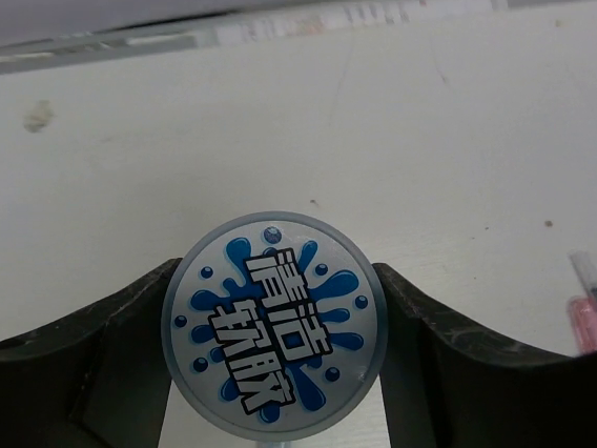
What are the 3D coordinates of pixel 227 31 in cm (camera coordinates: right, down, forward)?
(-7.0, -19.0, 40.3)

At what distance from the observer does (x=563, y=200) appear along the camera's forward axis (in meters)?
0.365

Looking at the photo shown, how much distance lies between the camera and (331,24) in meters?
0.404

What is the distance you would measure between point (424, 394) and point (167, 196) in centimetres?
31.8

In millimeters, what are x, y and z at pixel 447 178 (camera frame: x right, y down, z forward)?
(133, -41, 369)

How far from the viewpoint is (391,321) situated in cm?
11.2

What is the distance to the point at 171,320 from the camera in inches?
4.51

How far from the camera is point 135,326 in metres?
0.097

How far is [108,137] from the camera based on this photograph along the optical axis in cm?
37.3

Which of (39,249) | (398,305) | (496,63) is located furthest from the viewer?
(496,63)

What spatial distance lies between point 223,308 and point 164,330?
0.058ft

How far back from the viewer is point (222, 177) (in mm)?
366

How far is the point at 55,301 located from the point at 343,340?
31.5cm

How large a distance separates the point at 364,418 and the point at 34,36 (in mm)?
467

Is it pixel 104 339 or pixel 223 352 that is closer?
pixel 104 339

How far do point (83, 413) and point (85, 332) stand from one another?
15 millimetres

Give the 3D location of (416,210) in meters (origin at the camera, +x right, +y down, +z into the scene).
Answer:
(0.103, -0.011, 0.362)

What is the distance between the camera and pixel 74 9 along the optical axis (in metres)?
0.383

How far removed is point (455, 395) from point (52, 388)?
0.065 m

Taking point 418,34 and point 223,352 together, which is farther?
point 418,34

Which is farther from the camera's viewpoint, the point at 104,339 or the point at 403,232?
the point at 403,232

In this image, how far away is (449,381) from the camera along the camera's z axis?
0.069 metres

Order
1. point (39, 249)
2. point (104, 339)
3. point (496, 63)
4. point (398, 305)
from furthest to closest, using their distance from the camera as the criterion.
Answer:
point (496, 63) → point (39, 249) → point (398, 305) → point (104, 339)
